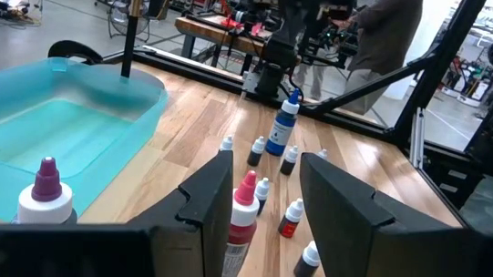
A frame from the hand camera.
the taller blue bottle at (x=286, y=127) is the destination; in depth from the camera, the purple-tipped bottle at (x=46, y=197) goes farther
Judged by distance to the camera, the translucent teal bin at (x=62, y=127) versus the purple-tipped bottle at (x=46, y=197) is farther.
Side of the translucent teal bin at (x=62, y=127) the gripper is on (as seen in the image): right
The way the taller blue bottle at (x=286, y=127) must go, vertically in the frame, to land at the purple-tipped bottle at (x=46, y=197) is down.
Relative to the gripper, the taller blue bottle at (x=286, y=127) is on the right.
Increasing the gripper's distance from the purple-tipped bottle at (x=46, y=197) requires a lateral move to the right.
Vertical direction of the translucent teal bin at (x=62, y=127) from the purple-tipped bottle at (x=46, y=197) in the frame: up
